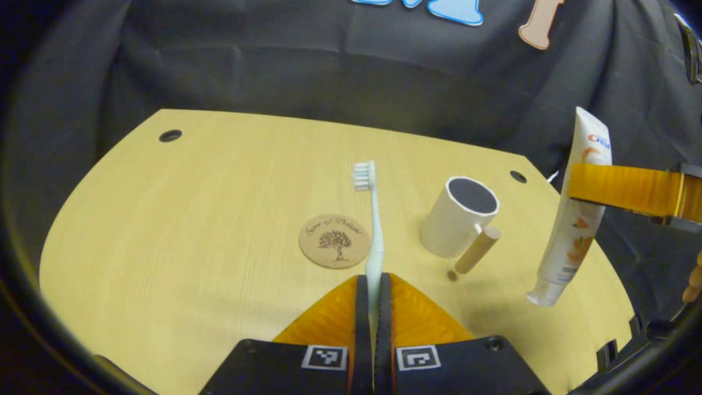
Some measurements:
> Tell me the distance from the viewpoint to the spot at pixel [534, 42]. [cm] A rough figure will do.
48 cm or so.
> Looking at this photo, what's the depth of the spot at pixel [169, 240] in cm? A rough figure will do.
About 29 cm from the camera.
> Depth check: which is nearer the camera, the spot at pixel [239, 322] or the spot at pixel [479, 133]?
The nearer one is the spot at pixel [239, 322].
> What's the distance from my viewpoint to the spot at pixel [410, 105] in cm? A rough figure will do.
71 cm or so.
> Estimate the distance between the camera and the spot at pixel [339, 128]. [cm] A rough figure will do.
Around 69 cm.
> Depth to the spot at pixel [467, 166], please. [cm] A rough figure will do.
It's roughly 65 cm from the lens.
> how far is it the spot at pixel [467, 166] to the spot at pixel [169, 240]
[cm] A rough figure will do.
About 73 cm apart.
